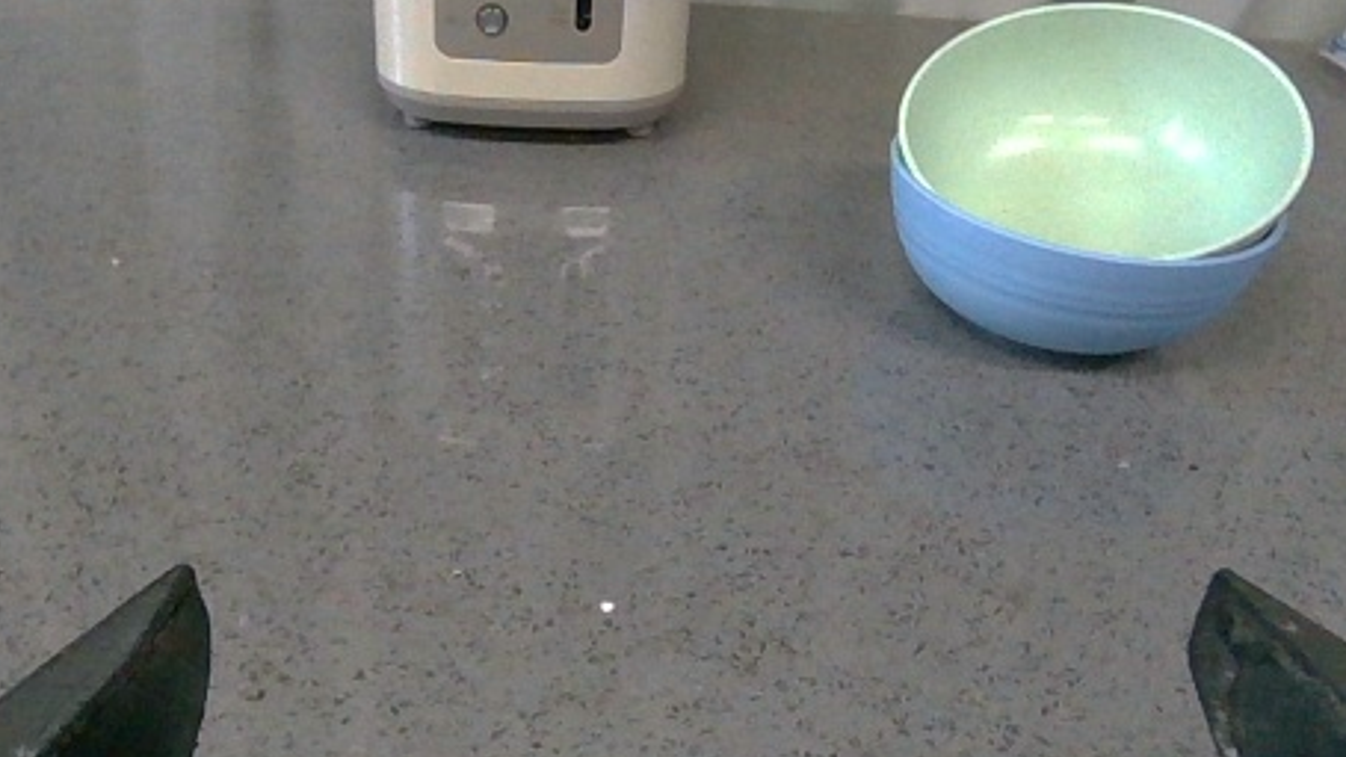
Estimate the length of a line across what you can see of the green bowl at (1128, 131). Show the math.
Physical span ≈ 13.0 cm
Opposite edges: (905, 96), (1309, 158)
Span in the image = √((1309 - 905)² + (158 - 96)²) = 409 px
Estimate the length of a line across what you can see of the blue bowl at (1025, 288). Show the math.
Physical span ≈ 11.0 cm
Opposite edges: (896, 233), (1236, 298)
Span in the image = √((1236 - 896)² + (298 - 233)²) = 346 px
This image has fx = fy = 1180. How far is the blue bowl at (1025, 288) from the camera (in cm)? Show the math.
Depth = focal length × physical span / span in the image = 1180 × 11.0 / 346 = 37.5 cm
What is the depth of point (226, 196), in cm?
50.8
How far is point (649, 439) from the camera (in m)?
0.368
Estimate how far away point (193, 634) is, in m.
0.096
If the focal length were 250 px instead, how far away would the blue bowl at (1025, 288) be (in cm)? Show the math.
Depth = focal length × physical span / span in the image = 250 × 11.0 / 346 = 7.9 cm
